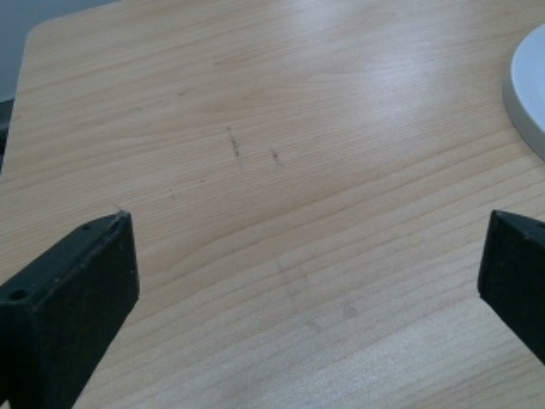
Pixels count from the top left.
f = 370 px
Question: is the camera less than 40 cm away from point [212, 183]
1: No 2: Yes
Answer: 2

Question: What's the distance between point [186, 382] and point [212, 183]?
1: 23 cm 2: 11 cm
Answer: 2

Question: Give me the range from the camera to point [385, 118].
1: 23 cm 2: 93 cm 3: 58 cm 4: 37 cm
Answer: 1

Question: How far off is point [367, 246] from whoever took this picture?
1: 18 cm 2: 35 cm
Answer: 1

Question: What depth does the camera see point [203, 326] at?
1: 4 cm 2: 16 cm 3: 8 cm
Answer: 2

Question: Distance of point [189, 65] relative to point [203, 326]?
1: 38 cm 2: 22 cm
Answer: 2

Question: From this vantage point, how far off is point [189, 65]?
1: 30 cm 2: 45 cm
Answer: 1

